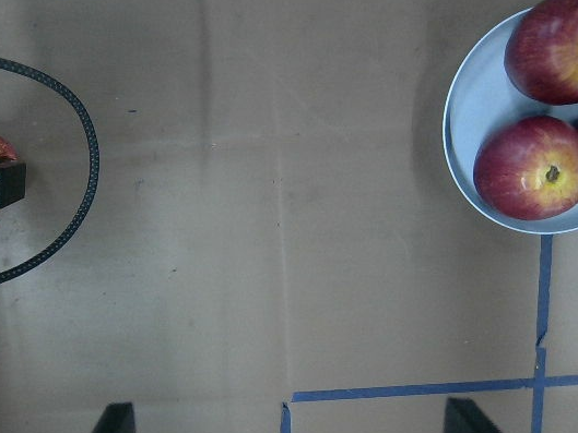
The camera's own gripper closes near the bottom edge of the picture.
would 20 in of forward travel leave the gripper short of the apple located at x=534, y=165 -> no
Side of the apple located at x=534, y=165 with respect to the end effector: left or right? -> To reach the apple located at x=534, y=165, the hand has to go right.
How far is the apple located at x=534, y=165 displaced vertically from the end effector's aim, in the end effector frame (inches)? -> For the arm to point straight at the apple located at x=534, y=165, its up/down shift in the gripper's own frame is 3.3 in up.
